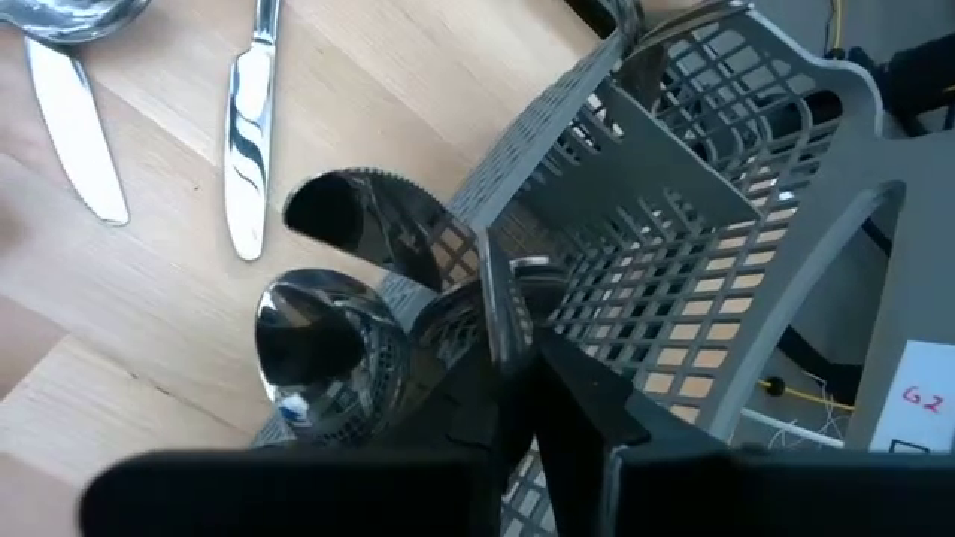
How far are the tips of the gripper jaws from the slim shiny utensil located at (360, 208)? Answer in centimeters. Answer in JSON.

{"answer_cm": 4.7}

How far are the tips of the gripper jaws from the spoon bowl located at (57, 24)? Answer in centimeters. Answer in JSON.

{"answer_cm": 23.7}

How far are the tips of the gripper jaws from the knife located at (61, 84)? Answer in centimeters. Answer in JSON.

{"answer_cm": 23.7}

